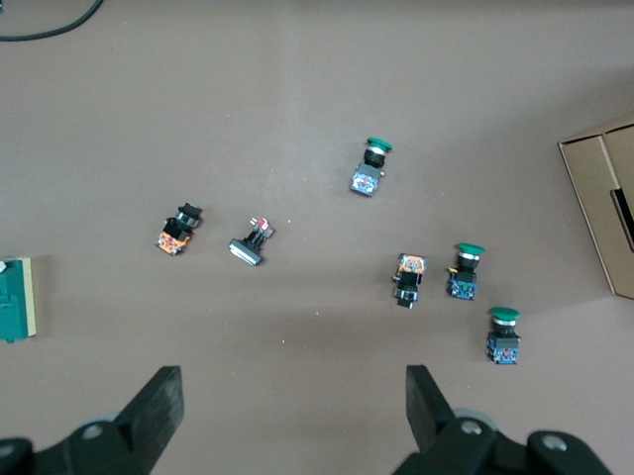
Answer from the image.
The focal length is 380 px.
depth from camera for the point at column 123, row 426
[cm] A rough figure will do. Number only. -> 11
What's the spatial distance between the point at column 158, row 275 and the point at column 117, row 282 (cm)? A rough figure will do. Number only. -> 7
Compute the norm of the vector from the point at column 52, row 230 to the point at column 17, row 84. [cm] A rough figure will do. Number only. -> 22
